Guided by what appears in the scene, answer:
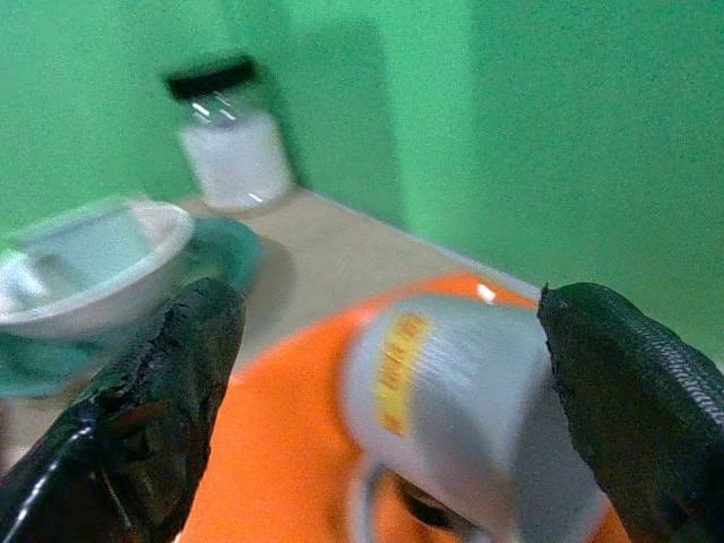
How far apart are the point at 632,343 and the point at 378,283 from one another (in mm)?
299

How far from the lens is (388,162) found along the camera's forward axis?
0.374 metres

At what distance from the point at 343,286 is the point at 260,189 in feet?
0.565

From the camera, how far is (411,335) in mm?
168

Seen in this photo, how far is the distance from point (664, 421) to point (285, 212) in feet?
1.535

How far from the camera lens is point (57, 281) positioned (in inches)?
11.63

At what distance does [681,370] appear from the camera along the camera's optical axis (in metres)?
0.063

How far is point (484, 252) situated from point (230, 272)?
0.675ft

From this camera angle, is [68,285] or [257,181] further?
[257,181]

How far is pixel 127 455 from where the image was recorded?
2.39 inches

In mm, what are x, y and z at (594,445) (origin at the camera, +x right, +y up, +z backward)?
(42, -32, -82)

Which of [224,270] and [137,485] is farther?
[224,270]

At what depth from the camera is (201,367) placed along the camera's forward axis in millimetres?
76

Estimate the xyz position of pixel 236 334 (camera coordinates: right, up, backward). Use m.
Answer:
(-0.026, -0.015, -0.097)

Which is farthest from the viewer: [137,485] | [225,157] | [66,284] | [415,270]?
[225,157]

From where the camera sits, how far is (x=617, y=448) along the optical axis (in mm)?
75

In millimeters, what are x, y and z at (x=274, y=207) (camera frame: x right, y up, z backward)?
(-96, 64, -507)

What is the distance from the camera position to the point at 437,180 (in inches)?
13.24

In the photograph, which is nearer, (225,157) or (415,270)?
(415,270)

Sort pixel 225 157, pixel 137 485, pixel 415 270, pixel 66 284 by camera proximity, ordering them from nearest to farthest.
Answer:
pixel 137 485 → pixel 66 284 → pixel 415 270 → pixel 225 157

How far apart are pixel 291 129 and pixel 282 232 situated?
10.9 cm

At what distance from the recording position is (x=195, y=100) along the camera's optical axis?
449 millimetres
